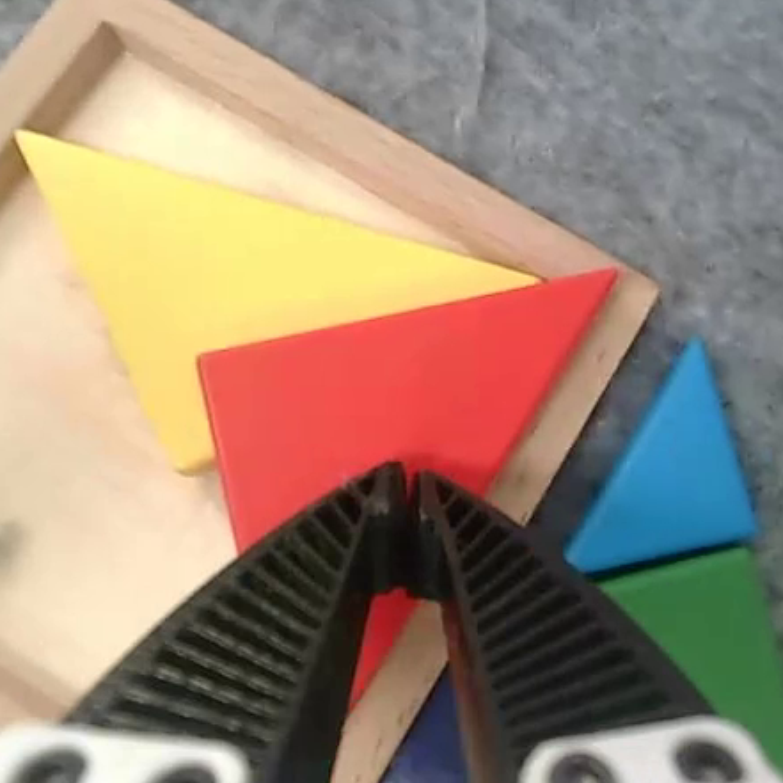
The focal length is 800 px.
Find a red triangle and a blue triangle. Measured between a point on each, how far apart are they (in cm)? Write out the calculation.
Red triangle: pixel (416, 382), depth: about 13.4 cm
Blue triangle: pixel (672, 471), depth: about 13.7 cm
Difference in the image plane: about 4.6 cm
Depth difference = 13.7 - 13.4 = 0.3 cm
Distance = sqrt(difference in the image plane^2 + depth difference^2) = sqrt(4.6^2 + 0.3^2) = 4.6 cm
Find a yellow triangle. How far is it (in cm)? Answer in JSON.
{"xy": [221, 276], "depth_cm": 14.4}
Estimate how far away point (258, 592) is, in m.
0.099
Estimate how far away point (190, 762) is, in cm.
7.3
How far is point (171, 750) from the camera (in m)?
0.074
